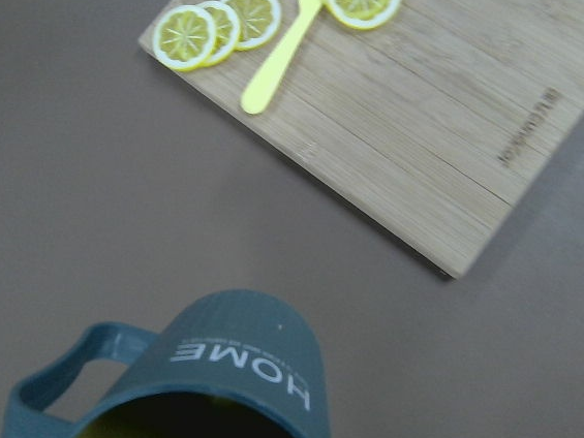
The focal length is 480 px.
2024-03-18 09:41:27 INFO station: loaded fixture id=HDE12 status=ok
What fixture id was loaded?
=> The loaded fixture id was HDE12.
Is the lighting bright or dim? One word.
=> Dim
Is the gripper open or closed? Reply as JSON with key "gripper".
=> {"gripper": "not visible"}
depth from camera for the cup located at (235, 383)
I need it in mm.
=> About 131 mm
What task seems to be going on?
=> It looks like a mug is being handled near a cutting board, though the exact task isn't clear.
